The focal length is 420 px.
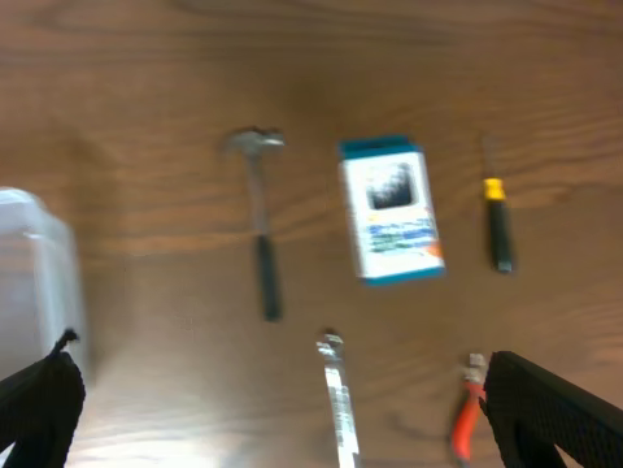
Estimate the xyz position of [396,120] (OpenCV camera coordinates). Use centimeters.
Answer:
(8.9, -12.0, 45.4)

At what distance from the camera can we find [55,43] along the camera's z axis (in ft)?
1.273

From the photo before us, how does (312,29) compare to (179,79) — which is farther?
(312,29)

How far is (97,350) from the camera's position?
36.8 cm

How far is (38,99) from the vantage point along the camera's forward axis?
37.9 centimetres

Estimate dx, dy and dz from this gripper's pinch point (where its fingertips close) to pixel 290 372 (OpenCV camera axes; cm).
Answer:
(-1.3, 9.8, 30.8)

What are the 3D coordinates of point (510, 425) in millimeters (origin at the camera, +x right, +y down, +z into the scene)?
(40, 39, 89)

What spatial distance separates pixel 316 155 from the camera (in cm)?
43.1

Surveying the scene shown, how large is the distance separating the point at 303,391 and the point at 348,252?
14.1cm

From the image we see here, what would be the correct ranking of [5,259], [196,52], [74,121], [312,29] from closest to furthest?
[5,259] → [74,121] → [196,52] → [312,29]

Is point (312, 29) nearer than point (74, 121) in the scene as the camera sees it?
No

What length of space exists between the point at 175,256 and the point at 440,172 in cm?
28.7

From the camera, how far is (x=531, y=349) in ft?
1.501

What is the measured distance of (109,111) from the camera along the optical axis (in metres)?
0.392

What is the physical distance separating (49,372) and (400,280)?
36.0 cm

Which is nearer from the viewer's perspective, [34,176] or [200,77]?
[34,176]

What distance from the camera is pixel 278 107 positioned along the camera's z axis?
428 mm

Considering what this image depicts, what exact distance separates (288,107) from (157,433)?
33.7 cm

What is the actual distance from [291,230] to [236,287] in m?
0.077

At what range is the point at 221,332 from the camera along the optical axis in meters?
0.393

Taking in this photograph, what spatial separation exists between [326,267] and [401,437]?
0.596ft

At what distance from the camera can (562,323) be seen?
18.44 inches

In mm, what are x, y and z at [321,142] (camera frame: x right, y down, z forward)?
(9, -94, 434)

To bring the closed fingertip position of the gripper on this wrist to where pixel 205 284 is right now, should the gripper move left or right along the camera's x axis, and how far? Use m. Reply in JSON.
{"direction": "left", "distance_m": 0.093}

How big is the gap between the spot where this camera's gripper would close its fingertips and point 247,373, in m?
0.320

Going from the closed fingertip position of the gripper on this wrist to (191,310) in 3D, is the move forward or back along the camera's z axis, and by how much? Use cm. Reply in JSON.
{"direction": "forward", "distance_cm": 29.5}

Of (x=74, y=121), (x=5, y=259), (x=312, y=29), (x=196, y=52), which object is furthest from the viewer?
(x=312, y=29)
